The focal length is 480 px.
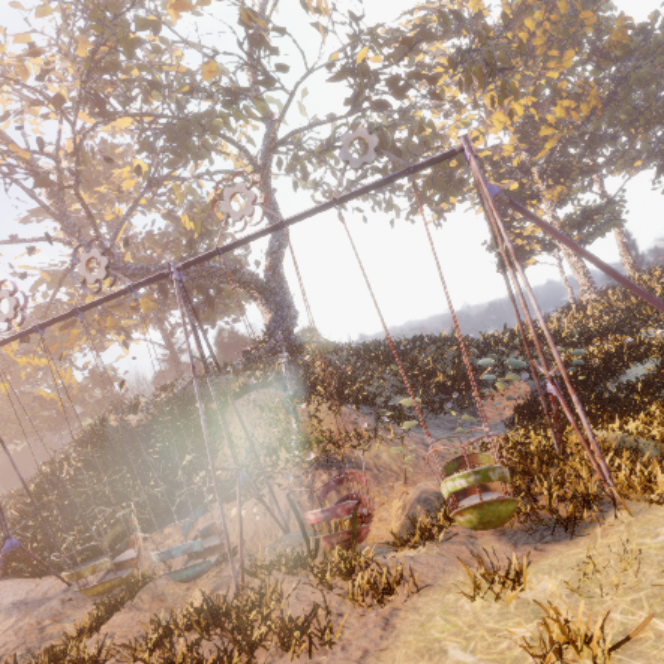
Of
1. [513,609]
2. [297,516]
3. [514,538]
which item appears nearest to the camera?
[513,609]

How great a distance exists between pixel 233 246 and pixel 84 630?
764cm

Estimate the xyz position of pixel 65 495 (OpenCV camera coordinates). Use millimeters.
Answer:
(-9760, 5993, 16591)

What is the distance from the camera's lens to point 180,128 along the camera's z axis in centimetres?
2138

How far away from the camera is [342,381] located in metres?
19.2

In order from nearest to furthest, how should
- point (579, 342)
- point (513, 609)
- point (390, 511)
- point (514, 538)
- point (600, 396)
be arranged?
point (513, 609) < point (514, 538) < point (390, 511) < point (600, 396) < point (579, 342)

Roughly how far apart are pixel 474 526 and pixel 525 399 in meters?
11.3

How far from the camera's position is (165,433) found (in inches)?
686

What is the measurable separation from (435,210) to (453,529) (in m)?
47.4

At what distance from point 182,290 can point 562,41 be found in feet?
135

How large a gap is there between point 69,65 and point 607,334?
25.8m

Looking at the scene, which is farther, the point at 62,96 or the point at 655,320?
the point at 655,320

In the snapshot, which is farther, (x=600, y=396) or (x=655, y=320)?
(x=655, y=320)

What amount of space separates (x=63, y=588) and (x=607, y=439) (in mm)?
13539

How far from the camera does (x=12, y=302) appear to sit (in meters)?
10.4

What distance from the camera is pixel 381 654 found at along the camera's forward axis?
5.05m

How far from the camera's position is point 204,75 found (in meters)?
21.7

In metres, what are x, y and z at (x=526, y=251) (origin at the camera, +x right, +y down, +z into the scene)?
(16.54, -6.76, 42.76)

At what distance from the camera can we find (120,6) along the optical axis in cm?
2126

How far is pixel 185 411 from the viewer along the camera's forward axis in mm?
18798

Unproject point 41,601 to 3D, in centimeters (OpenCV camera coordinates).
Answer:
(-761, 707, 1168)

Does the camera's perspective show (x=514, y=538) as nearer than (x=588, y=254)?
Yes

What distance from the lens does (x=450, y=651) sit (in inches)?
188
